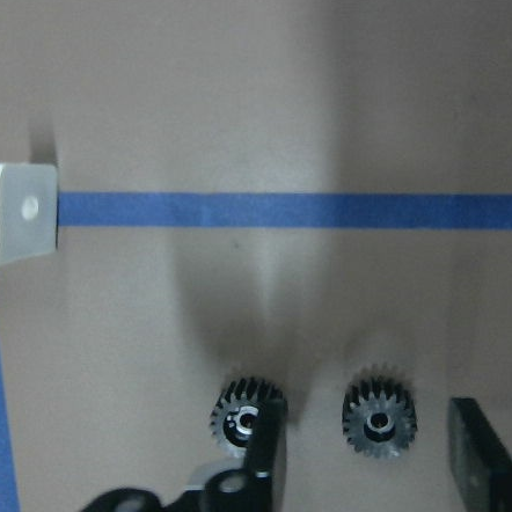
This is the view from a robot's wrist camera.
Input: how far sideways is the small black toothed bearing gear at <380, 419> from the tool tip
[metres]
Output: right: 0.004 m
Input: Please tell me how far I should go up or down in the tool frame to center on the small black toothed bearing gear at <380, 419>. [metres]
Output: up: 0.004 m
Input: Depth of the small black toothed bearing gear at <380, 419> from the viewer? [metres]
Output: 0.158 m
